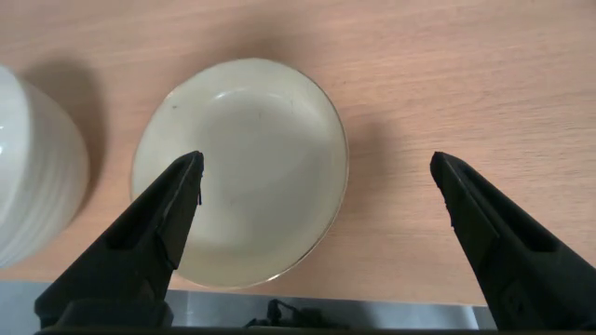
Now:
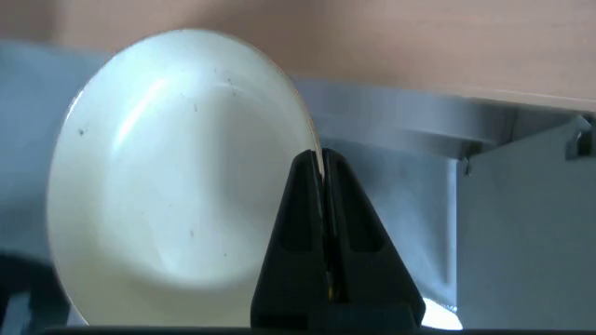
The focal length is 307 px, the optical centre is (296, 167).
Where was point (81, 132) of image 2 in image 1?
moved
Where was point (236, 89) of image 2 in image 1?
moved
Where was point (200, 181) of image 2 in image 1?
out of view
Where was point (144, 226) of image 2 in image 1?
out of view
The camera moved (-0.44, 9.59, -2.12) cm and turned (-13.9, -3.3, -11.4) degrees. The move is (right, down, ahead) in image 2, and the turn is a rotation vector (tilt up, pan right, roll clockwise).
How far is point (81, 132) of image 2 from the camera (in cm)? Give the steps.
In image 1: it moved, so can't triangulate
Depth ≈ 17.5 cm
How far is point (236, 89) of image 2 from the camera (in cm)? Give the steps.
In image 1: it moved, so can't triangulate
Depth ≈ 17.4 cm
